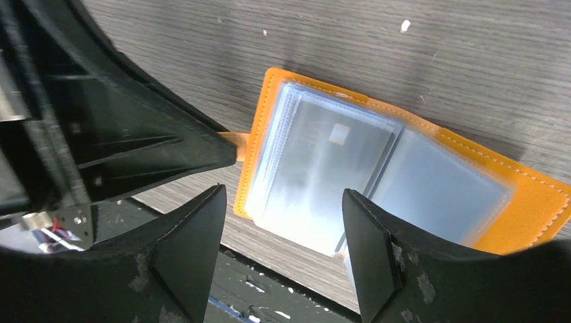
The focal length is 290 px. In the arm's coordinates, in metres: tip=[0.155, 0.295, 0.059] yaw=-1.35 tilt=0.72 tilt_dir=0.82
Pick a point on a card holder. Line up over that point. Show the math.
Card holder: pixel (336, 141)
Where the gripper would land: (304, 176)
Gap right in the picture ≈ 0.019 m
Gap up in the picture ≈ 0.024 m
Picture right, in the arm's axes = (cos(yaw), sin(yaw)) = (cos(-1.35), sin(-1.35)) = (0.219, -0.976)
Picture up, in the arm's axes = (-sin(yaw), cos(yaw)) = (0.976, 0.219)
Move = gap right × picture right + gap up × picture up = 0.019 × (0.219, -0.976) + 0.024 × (0.976, 0.219) = (0.028, -0.013) m
New position = tip + move = (0.155, 0.295) + (0.028, -0.013) = (0.183, 0.282) m
Distance to move = √(0.028² + (-0.013)²) = 0.031 m
Lined up before the move (within 0.02 m)? 0.031 ≥ 0.02, so no
